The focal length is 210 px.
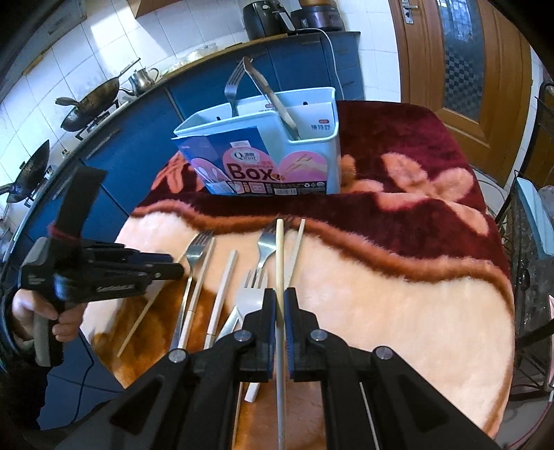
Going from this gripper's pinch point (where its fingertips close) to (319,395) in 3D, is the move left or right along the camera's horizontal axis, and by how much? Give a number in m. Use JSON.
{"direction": "right", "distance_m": 0.030}

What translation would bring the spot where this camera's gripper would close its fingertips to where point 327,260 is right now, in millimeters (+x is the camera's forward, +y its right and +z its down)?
(57, 43, -18)

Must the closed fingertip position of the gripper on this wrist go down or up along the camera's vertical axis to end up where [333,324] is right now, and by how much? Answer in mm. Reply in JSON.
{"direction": "down", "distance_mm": 30}

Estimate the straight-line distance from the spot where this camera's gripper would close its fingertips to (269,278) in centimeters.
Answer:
6.4

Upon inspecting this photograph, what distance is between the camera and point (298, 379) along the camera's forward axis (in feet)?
0.21

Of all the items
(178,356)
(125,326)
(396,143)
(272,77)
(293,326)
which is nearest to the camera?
(178,356)

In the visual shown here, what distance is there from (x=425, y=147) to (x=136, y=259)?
416 millimetres

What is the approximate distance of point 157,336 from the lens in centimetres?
18.5

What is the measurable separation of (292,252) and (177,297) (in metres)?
0.13

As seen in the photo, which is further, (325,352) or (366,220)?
(366,220)

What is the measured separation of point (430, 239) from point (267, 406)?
20.4 cm

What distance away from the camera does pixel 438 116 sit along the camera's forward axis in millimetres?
877

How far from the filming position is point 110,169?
0.54 meters

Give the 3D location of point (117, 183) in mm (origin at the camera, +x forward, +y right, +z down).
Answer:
(580, -573, -204)

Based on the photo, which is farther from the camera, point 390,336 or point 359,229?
point 359,229

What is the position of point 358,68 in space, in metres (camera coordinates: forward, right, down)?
(1.003, 0.549, -1.166)

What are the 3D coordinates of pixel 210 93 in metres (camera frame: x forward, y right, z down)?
(0.633, -0.254, -0.554)

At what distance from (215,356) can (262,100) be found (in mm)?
253

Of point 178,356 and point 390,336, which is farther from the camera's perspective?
point 390,336

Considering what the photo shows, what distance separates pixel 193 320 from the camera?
187 millimetres

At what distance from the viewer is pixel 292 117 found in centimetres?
21.9

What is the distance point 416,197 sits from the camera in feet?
0.63

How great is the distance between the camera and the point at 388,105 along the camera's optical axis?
34.8cm

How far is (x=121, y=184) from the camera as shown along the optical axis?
0.60 meters

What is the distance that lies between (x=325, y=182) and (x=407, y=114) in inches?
11.45

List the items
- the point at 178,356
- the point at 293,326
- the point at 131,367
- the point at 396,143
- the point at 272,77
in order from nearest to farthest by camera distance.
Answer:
the point at 178,356 < the point at 293,326 < the point at 131,367 < the point at 396,143 < the point at 272,77

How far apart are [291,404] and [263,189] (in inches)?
8.84
